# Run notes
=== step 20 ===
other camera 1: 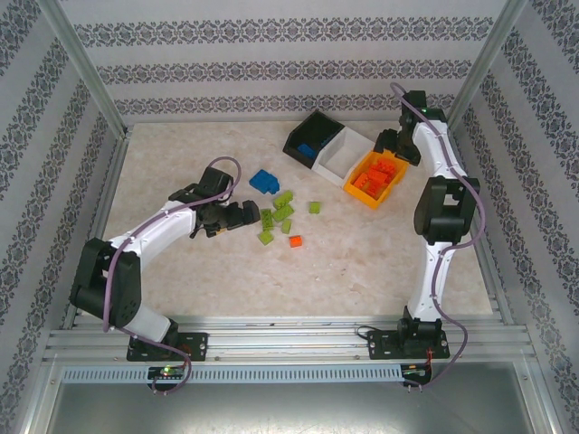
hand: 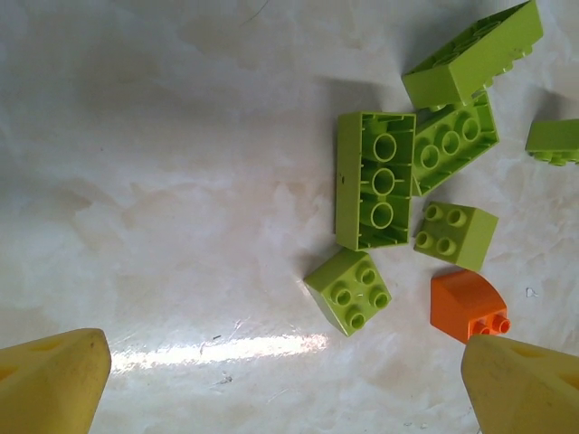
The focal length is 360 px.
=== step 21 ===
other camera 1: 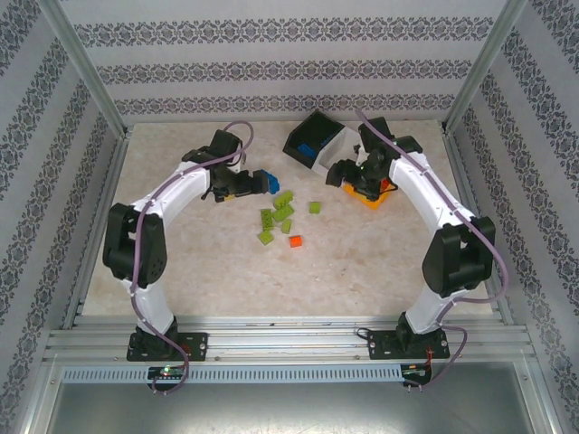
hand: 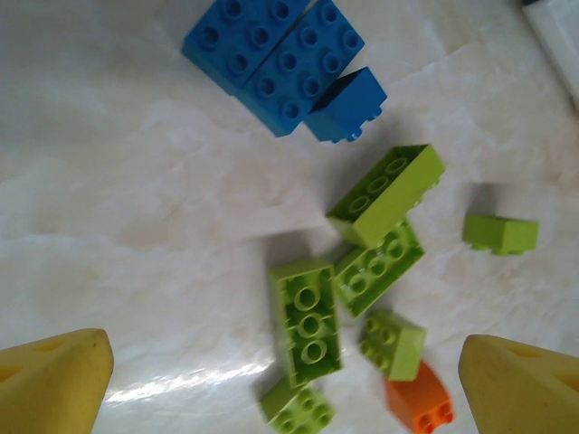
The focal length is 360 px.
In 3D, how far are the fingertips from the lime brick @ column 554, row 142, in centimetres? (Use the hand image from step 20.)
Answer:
22.4
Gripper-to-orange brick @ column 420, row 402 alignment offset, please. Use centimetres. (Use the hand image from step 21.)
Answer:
right by 8.7; down by 13.2
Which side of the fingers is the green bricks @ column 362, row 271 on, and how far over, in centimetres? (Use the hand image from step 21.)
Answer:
right by 4.6
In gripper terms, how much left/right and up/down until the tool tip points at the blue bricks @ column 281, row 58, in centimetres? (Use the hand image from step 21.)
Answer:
left by 0.3; up by 6.7
